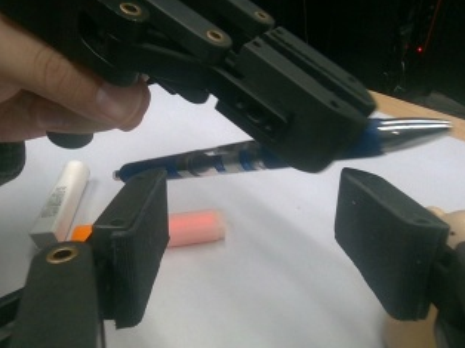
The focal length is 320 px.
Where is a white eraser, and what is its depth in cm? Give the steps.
Location: (52, 224)
Opposite edges: (47, 198), (75, 212)
Apparent span = √((75 - 47)² + (212 - 198)²) = 31 px
Real span ≈ 2.5 cm
Distance from the camera = focal length × real span / apparent span = 320 × 2.5 / 31 = 25.8 cm
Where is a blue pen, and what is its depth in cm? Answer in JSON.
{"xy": [391, 135], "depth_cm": 7.0}
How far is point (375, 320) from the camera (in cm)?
19.2
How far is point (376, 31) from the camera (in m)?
1.323
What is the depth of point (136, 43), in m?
0.064
